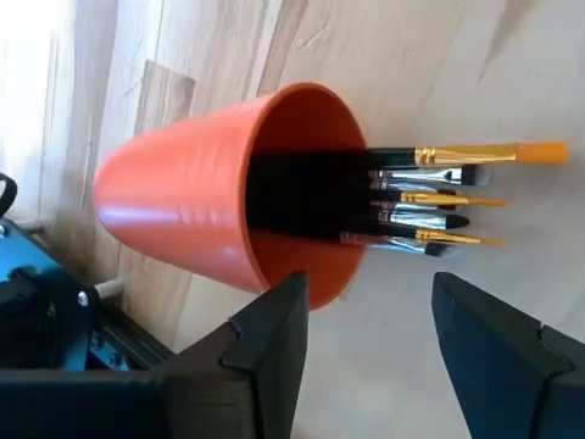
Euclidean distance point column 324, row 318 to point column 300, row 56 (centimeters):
13.7
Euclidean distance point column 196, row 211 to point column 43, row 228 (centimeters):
27.2
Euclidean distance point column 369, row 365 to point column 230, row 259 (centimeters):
11.3
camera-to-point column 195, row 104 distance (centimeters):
23.9
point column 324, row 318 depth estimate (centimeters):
21.5
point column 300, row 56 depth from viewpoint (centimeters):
19.8
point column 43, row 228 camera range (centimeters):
34.9
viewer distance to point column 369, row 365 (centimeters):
20.5
